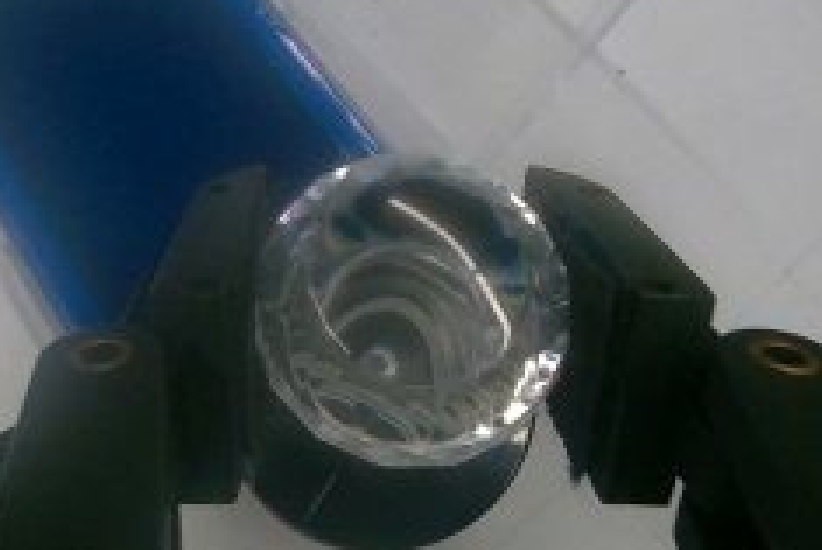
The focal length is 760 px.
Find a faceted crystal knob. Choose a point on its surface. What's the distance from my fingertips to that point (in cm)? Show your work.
Where the fingertips would meet: pixel (394, 254), depth ≈ 11.2 cm
Faceted crystal knob: pixel (411, 310), depth ≈ 8.7 cm
Ahead = object depth − fingertip depth = 8.7 − 11.2 = -2.5 cm
Right of the fingertips ≈ 0.0 cm
Down from the fingertips ≈ 0.5 cm
Distance = √(ahead² + right² + down²) = √((-2.5)² + 0.0² + 0.5²) = 2.5 cm
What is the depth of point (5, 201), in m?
0.174
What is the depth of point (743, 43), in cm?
22.2
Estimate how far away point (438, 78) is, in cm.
21.1
